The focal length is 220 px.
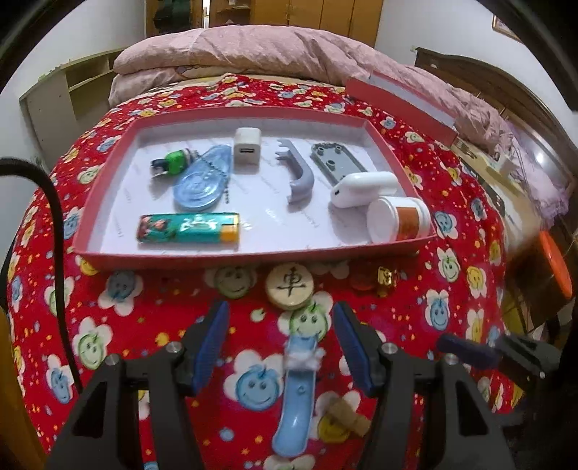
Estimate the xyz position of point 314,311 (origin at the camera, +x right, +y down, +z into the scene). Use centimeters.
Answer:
(2.3, 4.3, 14.2)

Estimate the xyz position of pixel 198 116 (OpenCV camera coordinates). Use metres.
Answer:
(-0.090, -0.144, 0.202)

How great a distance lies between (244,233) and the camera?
0.535ft

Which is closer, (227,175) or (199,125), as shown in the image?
(227,175)

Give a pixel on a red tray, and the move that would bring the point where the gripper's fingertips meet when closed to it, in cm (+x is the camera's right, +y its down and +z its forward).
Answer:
[231,259], offset (-2.8, -2.8, -0.3)

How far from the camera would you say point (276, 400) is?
0.112m

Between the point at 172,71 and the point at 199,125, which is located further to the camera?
the point at 172,71

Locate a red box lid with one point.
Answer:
[404, 98]

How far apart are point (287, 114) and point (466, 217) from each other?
24.6cm

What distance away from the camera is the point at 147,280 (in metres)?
0.136

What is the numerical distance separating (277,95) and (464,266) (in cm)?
43.1

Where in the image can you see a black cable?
(54, 217)

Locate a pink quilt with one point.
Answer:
(253,47)

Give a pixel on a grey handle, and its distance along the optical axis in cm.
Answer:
(300, 174), 19.0 cm

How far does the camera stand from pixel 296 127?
0.231m

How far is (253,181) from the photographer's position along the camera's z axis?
18.9 centimetres

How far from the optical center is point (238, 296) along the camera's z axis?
0.463ft

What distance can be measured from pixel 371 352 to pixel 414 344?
100 mm

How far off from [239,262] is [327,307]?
66 millimetres

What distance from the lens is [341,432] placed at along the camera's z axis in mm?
101

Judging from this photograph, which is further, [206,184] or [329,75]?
[329,75]

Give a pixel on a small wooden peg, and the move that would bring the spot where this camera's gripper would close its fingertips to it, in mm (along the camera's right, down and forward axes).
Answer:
(346, 416), offset (40, 66, -31)

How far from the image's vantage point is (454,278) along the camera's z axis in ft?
0.555
